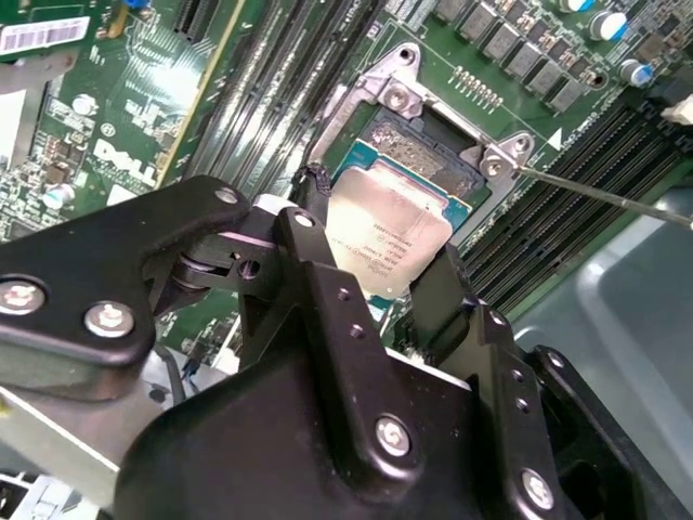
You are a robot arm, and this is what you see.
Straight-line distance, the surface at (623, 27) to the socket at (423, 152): 7.4 centimetres.
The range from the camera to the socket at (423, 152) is 16.7 centimetres.
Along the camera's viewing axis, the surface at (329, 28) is 14.7 centimetres out.
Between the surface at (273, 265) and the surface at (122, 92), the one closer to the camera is the surface at (273, 265).
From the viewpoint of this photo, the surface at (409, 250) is 15.3 centimetres away.
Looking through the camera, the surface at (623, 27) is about 13.7 centimetres away.
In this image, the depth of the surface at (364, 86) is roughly 15.7 centimetres.
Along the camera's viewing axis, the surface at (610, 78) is 15.3 centimetres out.
